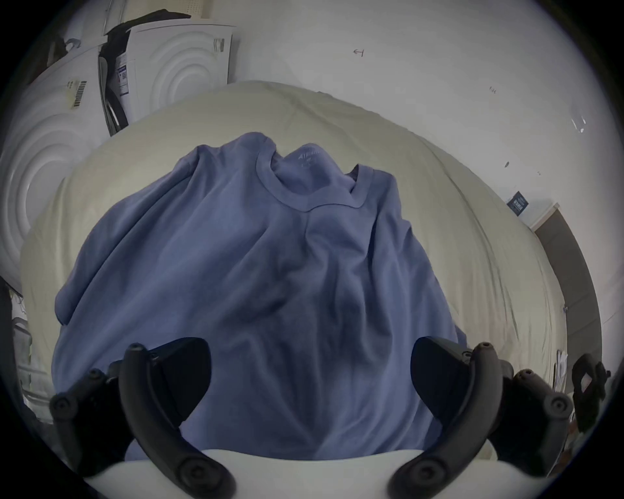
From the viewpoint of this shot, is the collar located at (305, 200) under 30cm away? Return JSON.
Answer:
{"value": true}
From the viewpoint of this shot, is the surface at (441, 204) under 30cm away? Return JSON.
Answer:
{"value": true}
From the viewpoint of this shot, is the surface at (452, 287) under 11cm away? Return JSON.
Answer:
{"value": false}
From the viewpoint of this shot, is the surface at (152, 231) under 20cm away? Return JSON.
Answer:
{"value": true}
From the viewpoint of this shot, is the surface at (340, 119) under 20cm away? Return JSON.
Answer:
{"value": false}
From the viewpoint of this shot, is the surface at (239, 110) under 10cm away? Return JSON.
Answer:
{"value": false}
